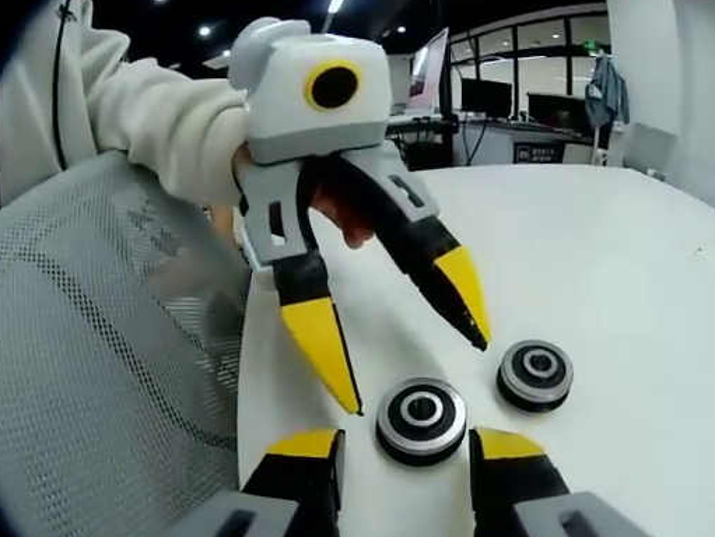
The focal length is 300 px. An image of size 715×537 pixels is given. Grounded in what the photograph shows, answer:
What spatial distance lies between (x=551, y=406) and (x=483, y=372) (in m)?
0.05

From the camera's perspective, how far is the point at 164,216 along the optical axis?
0.23 m

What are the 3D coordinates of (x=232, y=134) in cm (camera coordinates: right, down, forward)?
(-8.7, -9.1, 17.6)

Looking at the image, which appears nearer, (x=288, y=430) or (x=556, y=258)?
(x=288, y=430)

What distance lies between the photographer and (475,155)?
2103mm

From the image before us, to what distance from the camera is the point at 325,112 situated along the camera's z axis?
126mm

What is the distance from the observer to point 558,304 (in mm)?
187

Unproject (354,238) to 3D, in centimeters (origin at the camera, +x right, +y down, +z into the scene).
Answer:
(-0.2, -1.8, 18.2)

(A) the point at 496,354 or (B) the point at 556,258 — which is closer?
(A) the point at 496,354

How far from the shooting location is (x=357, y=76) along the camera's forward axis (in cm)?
11.8

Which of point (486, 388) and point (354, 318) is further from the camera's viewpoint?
point (354, 318)

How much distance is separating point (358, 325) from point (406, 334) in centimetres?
3.5

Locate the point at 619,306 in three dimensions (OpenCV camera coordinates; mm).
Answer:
(208, 27, 169)

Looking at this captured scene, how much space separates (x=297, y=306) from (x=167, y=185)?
19.1cm

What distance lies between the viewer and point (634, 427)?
88 millimetres

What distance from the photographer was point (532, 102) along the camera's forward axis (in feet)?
8.05

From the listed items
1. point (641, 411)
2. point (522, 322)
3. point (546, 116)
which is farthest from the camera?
point (546, 116)

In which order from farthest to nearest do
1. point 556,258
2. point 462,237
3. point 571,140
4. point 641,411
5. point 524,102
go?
1. point 524,102
2. point 571,140
3. point 462,237
4. point 556,258
5. point 641,411

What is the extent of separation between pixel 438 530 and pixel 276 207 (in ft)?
0.53

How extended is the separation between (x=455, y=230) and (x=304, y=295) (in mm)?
244

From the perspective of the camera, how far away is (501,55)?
10.139 ft

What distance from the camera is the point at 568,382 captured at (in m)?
0.11

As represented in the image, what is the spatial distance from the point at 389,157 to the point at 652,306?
0.25 meters
